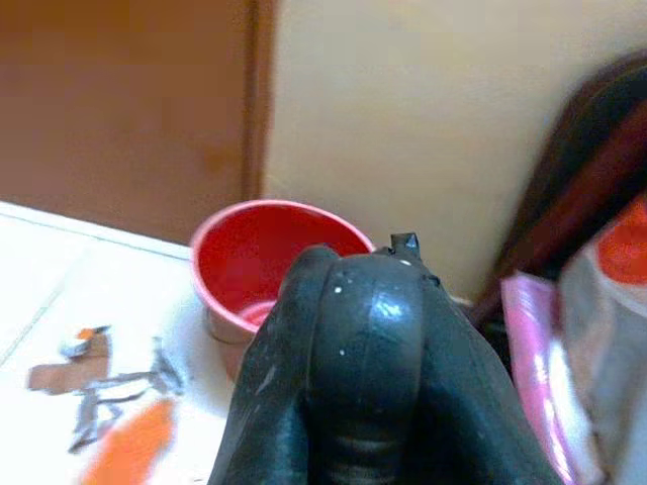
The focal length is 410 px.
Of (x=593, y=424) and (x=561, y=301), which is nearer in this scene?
(x=593, y=424)

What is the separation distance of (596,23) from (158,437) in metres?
0.88

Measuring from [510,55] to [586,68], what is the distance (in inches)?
3.95

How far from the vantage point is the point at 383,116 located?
64.7 centimetres

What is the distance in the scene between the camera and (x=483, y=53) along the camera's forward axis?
55.6 centimetres

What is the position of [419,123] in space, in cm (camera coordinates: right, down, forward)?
(14.5, -17.4, 64.3)

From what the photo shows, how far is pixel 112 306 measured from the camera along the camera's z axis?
0.83m

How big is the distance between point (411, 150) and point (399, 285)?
645 millimetres

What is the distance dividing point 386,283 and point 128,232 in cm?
100.0

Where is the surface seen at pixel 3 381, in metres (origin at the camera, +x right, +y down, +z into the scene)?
(-0.563, 0.256, 0.711)

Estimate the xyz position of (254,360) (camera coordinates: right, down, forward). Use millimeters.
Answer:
(-12, 20, 66)

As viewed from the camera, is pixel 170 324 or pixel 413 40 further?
pixel 170 324

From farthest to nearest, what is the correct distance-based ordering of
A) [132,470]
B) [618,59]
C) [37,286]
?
1. [37,286]
2. [132,470]
3. [618,59]

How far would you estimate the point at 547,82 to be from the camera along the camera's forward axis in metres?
0.56

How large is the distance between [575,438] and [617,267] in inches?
7.89

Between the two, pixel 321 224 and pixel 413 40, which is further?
pixel 321 224

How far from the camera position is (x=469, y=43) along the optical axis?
55.1cm

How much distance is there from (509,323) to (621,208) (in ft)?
0.67

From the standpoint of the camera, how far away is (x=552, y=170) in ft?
1.94

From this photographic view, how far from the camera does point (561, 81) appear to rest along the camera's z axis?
1.837 ft

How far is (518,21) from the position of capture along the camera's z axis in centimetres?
52.3

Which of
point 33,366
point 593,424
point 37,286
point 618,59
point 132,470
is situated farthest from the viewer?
point 37,286

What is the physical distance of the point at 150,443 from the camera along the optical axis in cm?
67.9
